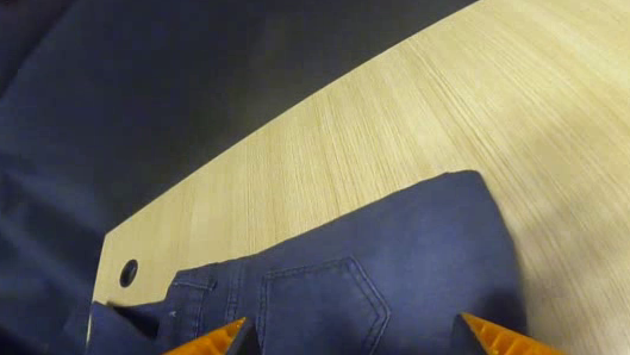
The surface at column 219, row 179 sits 54.9 cm from the camera.
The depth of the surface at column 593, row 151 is 24.3 cm.
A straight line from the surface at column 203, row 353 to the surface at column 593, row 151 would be 30.4 cm long.
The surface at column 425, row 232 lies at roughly 27.9 cm from the camera.
